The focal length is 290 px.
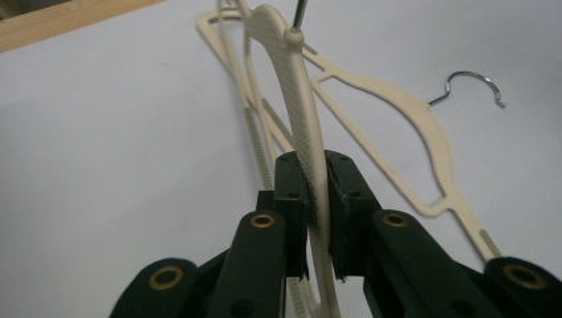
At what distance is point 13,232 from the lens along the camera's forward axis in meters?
0.19

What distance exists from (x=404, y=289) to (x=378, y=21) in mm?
329

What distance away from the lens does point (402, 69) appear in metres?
0.28

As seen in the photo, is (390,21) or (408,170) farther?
(390,21)

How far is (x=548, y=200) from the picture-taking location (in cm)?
21.2

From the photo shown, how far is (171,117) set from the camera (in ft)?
0.79

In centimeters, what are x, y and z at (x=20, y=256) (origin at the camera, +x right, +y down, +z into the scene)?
(-16.4, 6.1, 18.0)

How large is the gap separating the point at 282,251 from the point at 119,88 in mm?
255

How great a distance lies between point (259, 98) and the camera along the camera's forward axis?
0.25 m

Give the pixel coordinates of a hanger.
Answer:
[301,111]

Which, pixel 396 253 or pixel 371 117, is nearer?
pixel 396 253

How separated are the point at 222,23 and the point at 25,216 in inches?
9.34

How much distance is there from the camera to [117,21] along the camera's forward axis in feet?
0.99

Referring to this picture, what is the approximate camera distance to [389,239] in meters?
0.06

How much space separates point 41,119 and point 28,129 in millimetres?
12

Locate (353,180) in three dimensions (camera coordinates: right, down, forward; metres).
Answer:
(0.021, 0.006, 0.084)

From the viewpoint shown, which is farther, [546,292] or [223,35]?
[223,35]

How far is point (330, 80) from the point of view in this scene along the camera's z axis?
26.9 centimetres
